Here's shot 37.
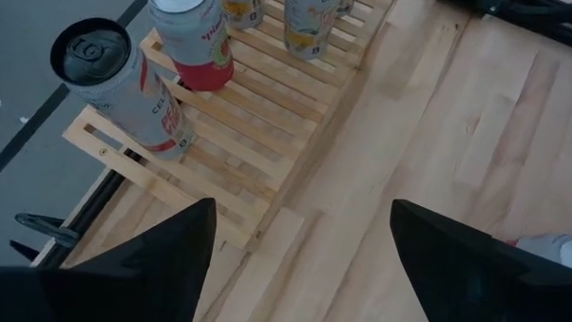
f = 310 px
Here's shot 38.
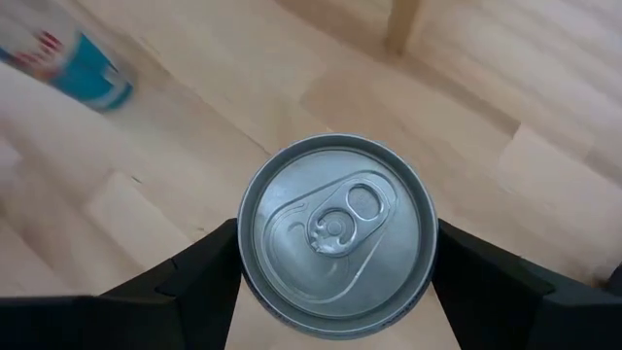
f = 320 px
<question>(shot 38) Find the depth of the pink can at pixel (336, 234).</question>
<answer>0.09 m</answer>
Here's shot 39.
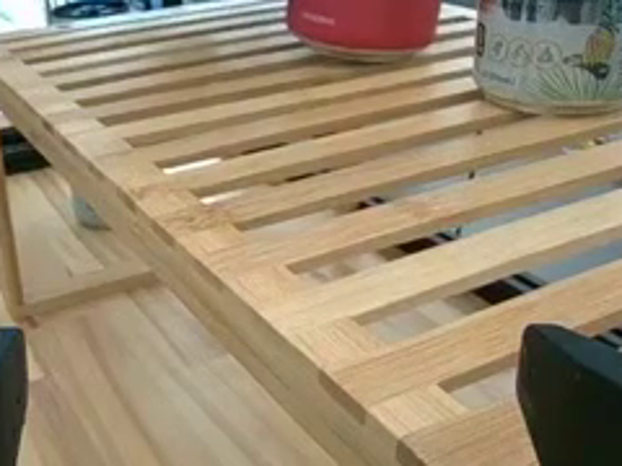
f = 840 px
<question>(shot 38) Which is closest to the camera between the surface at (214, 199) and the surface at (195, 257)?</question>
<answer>the surface at (195, 257)</answer>
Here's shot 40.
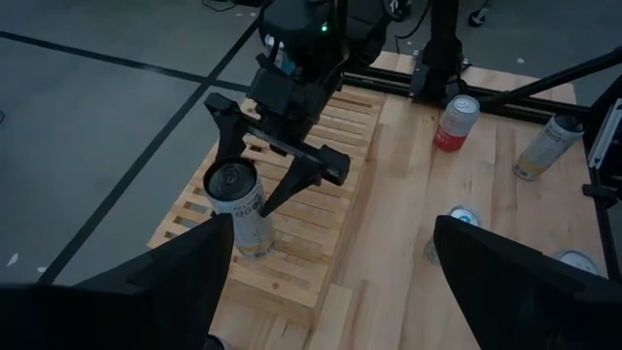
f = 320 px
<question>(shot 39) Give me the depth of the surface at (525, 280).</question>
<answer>0.21 m</answer>
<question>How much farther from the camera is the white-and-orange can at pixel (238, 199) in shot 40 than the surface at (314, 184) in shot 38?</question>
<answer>0.21 m</answer>
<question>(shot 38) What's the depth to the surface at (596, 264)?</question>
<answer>0.21 m</answer>
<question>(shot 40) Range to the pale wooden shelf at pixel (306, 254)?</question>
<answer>0.43 m</answer>
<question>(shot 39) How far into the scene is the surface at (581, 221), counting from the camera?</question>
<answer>0.22 m</answer>
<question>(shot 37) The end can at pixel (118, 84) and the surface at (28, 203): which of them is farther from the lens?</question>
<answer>the surface at (28, 203)</answer>
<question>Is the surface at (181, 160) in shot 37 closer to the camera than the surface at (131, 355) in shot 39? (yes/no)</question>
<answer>yes</answer>
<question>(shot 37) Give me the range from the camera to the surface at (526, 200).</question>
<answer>0.51 m</answer>
